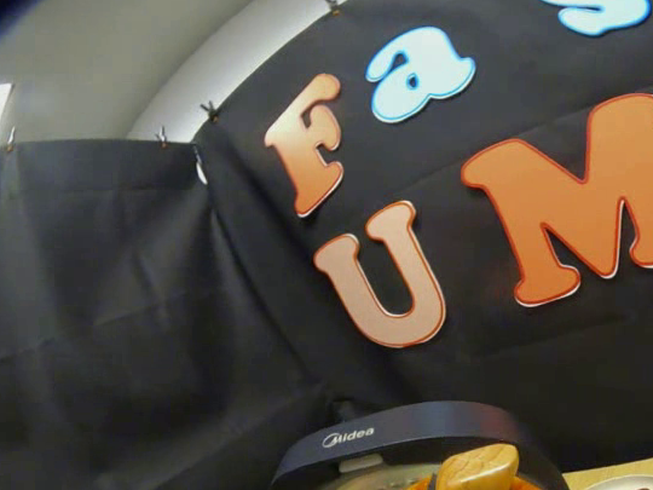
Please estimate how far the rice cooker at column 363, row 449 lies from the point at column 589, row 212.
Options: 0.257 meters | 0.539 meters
0.539 meters
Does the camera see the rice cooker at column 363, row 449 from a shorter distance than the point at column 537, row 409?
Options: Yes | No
Yes
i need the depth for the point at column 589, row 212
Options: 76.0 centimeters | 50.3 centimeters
50.3 centimeters
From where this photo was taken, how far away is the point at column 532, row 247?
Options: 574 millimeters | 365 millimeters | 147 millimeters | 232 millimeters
574 millimeters
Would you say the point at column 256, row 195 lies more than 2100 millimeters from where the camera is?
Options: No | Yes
No
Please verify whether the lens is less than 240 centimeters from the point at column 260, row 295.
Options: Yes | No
Yes
